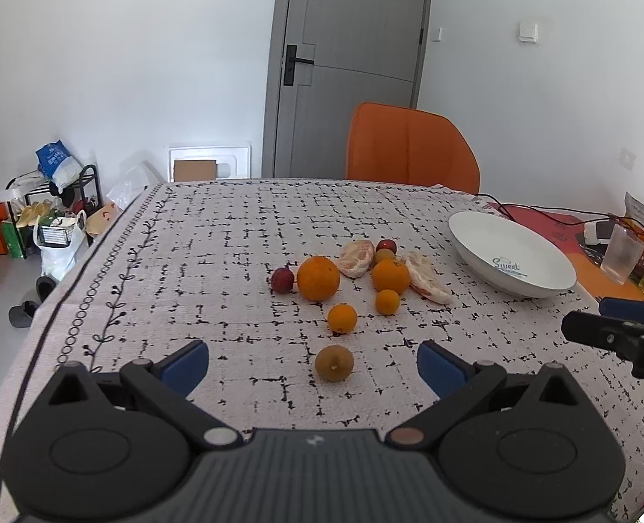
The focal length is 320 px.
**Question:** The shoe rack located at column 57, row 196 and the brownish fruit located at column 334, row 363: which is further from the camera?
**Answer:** shoe rack

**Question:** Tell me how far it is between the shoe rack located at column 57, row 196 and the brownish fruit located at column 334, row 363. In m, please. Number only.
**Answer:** 1.927

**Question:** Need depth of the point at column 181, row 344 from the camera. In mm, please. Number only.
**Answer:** 228

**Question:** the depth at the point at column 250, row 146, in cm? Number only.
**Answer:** 166.3

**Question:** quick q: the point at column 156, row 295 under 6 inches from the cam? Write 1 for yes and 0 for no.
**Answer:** 0

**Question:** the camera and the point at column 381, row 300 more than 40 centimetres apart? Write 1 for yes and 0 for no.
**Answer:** 0

